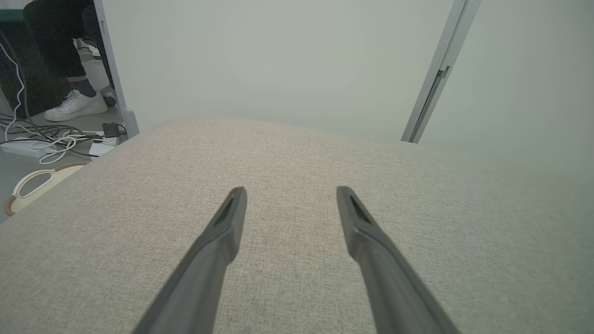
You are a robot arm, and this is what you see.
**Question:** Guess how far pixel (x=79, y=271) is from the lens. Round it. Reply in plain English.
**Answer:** The camera is separated from pixel (x=79, y=271) by 18 centimetres.

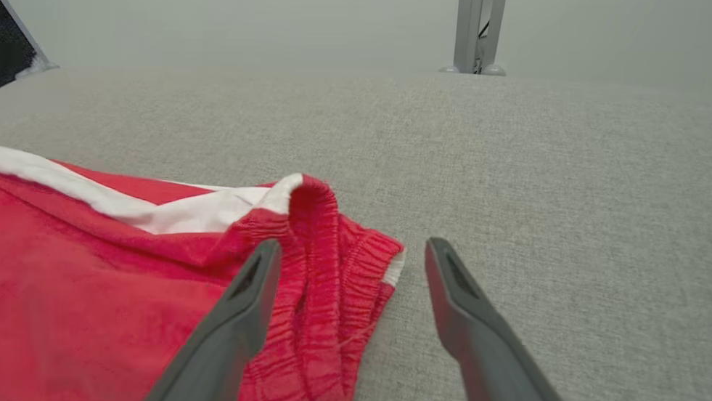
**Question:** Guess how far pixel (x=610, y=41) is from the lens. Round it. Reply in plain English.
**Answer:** The camera is separated from pixel (x=610, y=41) by 49 centimetres.

